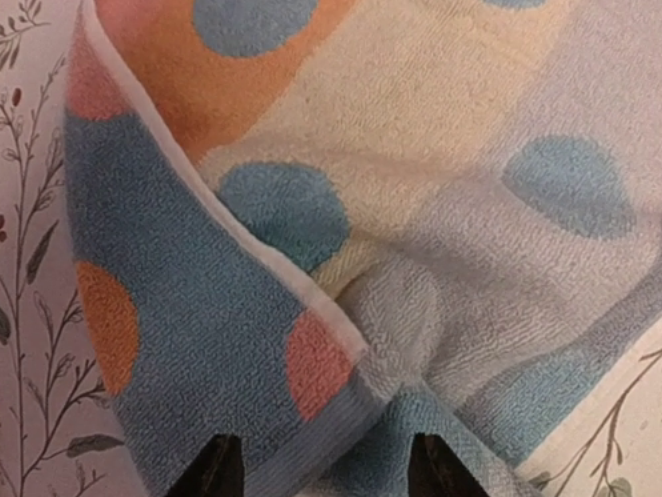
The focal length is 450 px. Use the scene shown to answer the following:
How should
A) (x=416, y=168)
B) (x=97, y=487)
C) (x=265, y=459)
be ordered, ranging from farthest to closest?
1. (x=97, y=487)
2. (x=416, y=168)
3. (x=265, y=459)

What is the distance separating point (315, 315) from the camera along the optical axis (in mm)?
119

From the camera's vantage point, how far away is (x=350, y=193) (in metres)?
0.13

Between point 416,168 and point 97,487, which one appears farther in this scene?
point 97,487

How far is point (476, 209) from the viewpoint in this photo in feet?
0.41

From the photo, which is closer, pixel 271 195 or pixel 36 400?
pixel 271 195

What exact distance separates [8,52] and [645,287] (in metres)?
0.27

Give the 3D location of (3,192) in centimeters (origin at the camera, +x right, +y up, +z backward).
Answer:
(-13.7, 2.2, -15.5)

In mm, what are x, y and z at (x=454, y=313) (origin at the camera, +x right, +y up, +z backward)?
(37, -20, -133)

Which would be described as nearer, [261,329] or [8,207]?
[261,329]

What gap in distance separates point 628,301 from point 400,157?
9.0cm

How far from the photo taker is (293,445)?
0.11 m

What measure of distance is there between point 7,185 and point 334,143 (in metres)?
0.14

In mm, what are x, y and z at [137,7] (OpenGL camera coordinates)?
(-74, 91, -145)

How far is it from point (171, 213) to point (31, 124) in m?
0.09

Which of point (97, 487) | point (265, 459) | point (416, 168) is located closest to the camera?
point (265, 459)

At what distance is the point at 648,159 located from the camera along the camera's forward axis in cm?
12.6

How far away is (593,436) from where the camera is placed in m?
0.13

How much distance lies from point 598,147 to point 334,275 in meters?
0.10

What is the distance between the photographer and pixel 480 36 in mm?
132

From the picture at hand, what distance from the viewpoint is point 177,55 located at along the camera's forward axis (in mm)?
143

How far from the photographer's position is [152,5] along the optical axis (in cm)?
14.5

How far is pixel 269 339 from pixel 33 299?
0.11 meters
